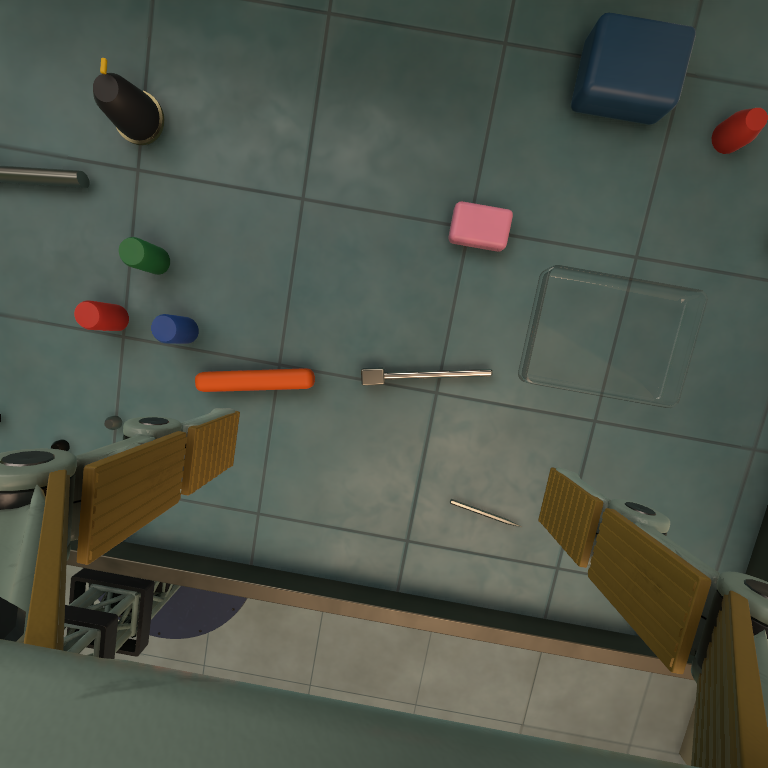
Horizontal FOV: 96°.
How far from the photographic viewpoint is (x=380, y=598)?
15.58 inches

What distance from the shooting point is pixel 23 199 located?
1.225ft

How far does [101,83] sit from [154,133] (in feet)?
0.16

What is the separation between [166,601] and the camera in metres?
0.87

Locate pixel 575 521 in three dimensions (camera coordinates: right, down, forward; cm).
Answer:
(9.0, 6.4, 16.0)

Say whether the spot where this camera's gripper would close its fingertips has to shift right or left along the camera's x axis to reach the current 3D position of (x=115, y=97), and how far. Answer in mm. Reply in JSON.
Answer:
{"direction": "left", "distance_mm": 252}

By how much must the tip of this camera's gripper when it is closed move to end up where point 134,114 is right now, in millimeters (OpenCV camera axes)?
(-245, -308, 137)

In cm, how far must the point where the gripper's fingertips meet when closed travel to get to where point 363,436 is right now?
20.0

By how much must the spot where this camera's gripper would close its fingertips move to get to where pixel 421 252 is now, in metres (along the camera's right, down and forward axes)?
(0.037, -0.188, 0.174)

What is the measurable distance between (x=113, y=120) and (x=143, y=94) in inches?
1.55

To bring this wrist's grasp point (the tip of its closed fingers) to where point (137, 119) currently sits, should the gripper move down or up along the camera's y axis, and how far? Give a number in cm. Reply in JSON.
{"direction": "up", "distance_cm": 30.7}

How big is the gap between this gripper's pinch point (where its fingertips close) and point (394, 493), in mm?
220

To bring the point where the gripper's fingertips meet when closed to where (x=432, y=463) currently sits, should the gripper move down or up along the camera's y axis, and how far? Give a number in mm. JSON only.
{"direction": "down", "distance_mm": 45}

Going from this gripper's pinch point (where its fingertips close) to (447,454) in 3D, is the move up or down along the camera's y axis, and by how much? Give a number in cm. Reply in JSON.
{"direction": "down", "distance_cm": 3.4}

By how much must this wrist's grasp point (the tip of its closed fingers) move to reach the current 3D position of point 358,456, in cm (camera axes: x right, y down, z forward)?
(-3.3, 3.7, 20.1)

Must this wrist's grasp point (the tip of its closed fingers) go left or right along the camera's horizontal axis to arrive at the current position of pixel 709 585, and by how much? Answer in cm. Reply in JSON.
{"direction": "right", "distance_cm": 9.2}

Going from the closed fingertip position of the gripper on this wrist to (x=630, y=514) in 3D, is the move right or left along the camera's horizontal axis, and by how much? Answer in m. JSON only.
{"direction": "right", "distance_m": 0.097}

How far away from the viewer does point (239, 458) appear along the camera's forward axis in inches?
15.73

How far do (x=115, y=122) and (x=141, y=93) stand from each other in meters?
0.04

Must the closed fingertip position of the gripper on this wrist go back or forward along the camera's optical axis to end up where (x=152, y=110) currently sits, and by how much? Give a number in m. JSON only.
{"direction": "forward", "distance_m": 0.150}
